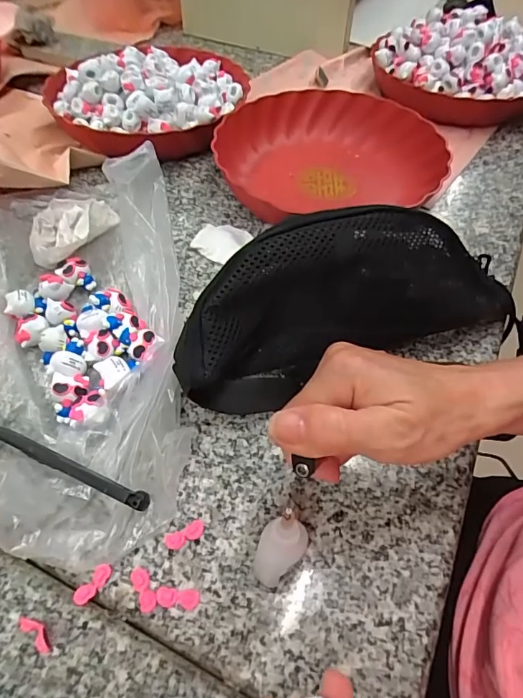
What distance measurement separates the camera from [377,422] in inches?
7.75

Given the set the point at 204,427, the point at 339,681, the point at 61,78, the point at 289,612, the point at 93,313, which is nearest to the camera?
the point at 339,681

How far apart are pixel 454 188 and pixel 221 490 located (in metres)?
0.43

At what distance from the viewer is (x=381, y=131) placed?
547 millimetres

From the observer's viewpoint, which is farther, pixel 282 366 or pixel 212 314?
pixel 282 366

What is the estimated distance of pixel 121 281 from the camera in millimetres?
414

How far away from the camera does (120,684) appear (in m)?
0.24

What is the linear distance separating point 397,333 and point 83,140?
0.42m

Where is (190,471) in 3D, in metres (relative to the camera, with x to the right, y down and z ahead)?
(-0.049, 0.085, 0.312)

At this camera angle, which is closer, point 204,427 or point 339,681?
point 339,681

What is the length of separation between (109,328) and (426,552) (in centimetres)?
27.7

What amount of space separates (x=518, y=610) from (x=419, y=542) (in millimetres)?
99

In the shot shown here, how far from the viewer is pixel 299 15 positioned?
2.515 ft

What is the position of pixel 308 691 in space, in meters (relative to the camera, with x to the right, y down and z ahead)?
(0.025, 0.181, 0.239)

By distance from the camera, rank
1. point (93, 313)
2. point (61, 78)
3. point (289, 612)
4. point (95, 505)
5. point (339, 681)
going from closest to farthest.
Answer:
point (339, 681)
point (289, 612)
point (95, 505)
point (93, 313)
point (61, 78)

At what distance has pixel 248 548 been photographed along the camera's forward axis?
28.2 cm

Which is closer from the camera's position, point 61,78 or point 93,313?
point 93,313

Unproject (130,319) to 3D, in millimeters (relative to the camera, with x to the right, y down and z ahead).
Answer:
(-105, -23, 363)

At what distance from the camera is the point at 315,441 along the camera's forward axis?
0.19 m

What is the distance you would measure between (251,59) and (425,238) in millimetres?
584

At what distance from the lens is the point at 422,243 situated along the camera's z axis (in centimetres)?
34.1

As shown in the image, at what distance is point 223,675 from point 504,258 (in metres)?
0.42

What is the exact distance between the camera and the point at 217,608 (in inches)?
10.31
